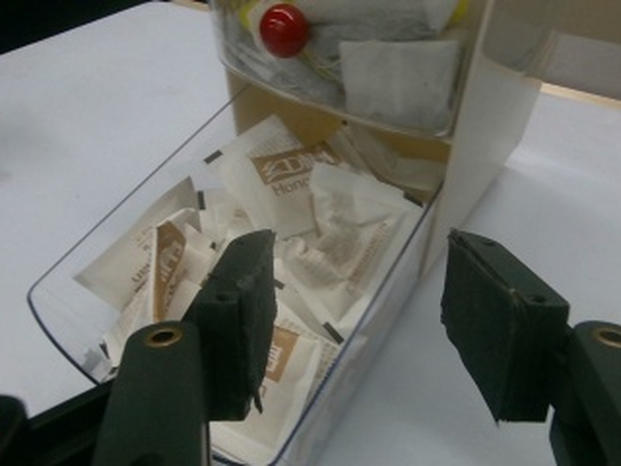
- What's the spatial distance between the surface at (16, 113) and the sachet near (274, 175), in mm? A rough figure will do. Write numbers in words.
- Three hundred fourteen millimetres.
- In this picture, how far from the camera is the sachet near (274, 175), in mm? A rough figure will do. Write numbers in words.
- Two hundred four millimetres.
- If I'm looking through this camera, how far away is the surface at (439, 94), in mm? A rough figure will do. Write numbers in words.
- One hundred forty-one millimetres.
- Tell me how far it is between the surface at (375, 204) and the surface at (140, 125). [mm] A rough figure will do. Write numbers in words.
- Two hundred seventy millimetres.
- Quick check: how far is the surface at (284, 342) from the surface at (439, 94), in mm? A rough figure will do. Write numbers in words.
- One hundred four millimetres.
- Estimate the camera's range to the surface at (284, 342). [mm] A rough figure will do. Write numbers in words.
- One hundred fifty-seven millimetres.
